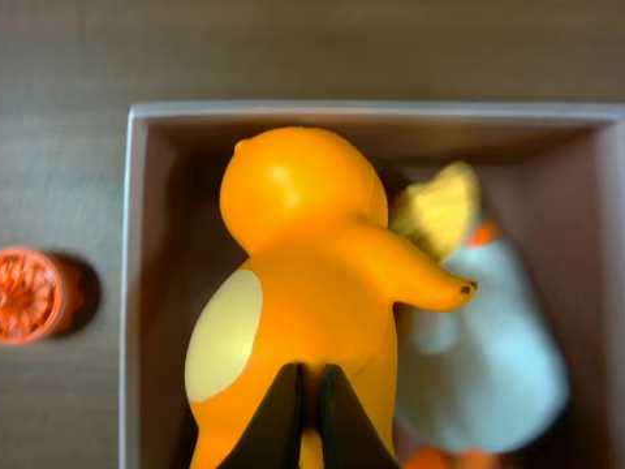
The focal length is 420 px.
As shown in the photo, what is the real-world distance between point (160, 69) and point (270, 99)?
0.226ft

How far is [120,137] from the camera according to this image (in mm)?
252

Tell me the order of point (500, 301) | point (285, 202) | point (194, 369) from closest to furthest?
point (194, 369)
point (285, 202)
point (500, 301)

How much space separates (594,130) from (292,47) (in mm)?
168

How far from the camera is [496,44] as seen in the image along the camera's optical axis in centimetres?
25.4

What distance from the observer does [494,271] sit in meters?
0.188

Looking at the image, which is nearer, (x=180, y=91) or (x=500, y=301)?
(x=500, y=301)

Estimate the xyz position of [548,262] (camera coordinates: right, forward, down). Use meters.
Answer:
(0.119, 0.211, 0.014)

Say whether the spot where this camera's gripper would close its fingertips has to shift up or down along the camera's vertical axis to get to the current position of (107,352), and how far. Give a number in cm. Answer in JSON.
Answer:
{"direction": "down", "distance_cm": 3.4}

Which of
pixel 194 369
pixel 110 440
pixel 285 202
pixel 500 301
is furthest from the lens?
pixel 110 440

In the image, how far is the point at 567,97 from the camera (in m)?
0.252

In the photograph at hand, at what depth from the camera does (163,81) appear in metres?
0.254

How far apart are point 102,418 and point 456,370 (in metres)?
0.198

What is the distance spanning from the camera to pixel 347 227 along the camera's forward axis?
0.135 metres

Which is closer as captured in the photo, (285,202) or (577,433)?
(285,202)

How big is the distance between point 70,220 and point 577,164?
0.269m

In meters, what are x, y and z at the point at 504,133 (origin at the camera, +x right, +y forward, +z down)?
(0.082, 0.180, -0.043)

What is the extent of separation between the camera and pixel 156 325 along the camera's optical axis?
18.2cm

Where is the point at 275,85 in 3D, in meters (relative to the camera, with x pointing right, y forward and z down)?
(-0.022, 0.253, -0.089)

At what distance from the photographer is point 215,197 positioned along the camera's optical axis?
0.246 meters

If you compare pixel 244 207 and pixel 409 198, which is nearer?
pixel 244 207

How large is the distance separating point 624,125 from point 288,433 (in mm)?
180

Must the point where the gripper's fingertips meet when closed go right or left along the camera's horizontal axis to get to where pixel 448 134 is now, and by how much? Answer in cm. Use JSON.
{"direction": "right", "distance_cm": 5.9}

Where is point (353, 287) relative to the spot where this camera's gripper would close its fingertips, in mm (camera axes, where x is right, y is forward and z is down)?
(12, 25, -19)

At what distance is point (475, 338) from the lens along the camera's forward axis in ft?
0.590

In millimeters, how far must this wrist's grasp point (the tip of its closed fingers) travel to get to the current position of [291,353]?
10

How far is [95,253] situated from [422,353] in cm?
19.1
